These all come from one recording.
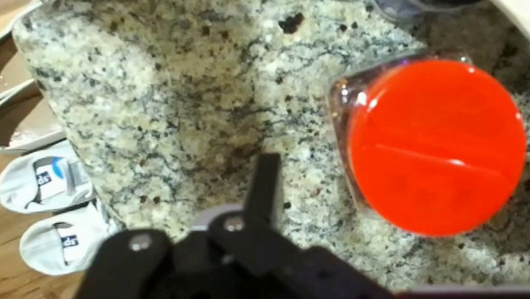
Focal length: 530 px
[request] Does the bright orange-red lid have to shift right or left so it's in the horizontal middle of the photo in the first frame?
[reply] Left
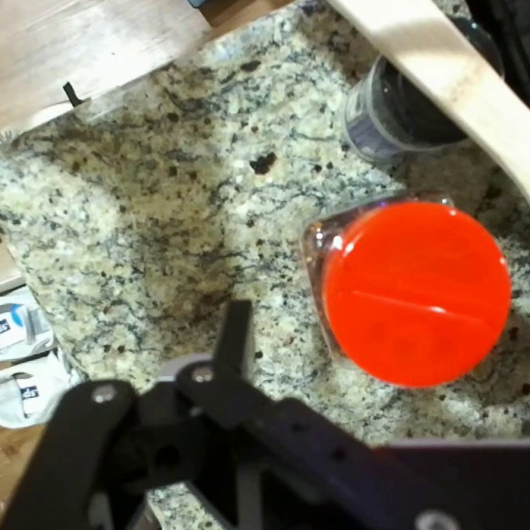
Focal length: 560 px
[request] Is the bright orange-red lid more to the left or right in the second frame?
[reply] Right
